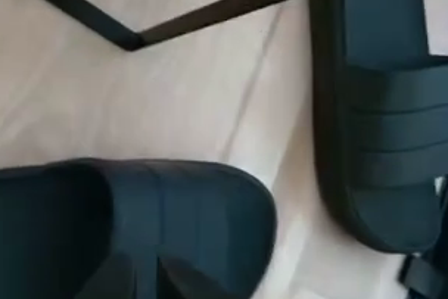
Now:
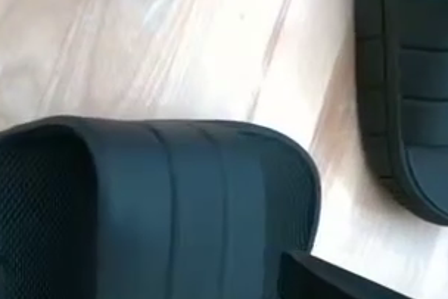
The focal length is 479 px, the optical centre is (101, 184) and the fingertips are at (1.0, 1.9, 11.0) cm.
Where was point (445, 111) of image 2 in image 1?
[381, 159]
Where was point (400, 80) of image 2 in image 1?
[346, 135]
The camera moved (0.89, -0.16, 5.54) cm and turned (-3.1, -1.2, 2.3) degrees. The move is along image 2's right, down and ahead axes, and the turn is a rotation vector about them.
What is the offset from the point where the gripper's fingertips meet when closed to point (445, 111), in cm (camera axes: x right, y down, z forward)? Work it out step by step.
Same point in image 1: (381, 159)
Lens distortion: small
With the camera's turn undone = (381, 159) rotated by (3.1, 1.2, -2.3) degrees = (394, 121)
Shift in x = 394 - 445 = -51 px
Pixels from centre = 394 - 101 = 293 px
Depth = (focal length × move right - pixels from centre × move ahead) / shift = (479 × 0.89 - 293 × 5.54) / (-51) = (426.31 - 1623.22) / (-51) = -1196.91 / (-51) = 23.5 cm
Right of the camera ≈ 17.1 cm
Down from the camera ≈ -3.6 cm
Offset = (right, down, depth) - fingertips = (17.1, -3.6, 23.5) - (1.0, 1.9, 11.0) = (16.1, -5.5, 12.5) cm
Between the fingers? no
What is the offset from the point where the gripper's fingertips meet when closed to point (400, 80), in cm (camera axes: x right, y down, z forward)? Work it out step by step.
Same point in image 1: (346, 135)
Lens distortion: small
With the camera's turn undone = (346, 135) rotated by (3.1, 1.2, -2.3) degrees = (358, 98)
Shift in x = 358 - 400 = -42 px
Pixels from centre = 358 - 101 = 257 px
Depth = (focal length × move right - pixels from centre × move ahead) / shift = (479 × 0.89 - 257 × 5.54) / (-42) = (426.31 - 1423.78) / (-42) = -997.47 / (-42) = 23.7 cm
Right of the camera ≈ 15.0 cm
Down from the camera ≈ -5.2 cm
Offset = (right, down, depth) - fingertips = (15.0, -5.2, 23.7) - (1.0, 1.9, 11.0) = (14.0, -7.1, 12.7) cm
Between the fingers? no
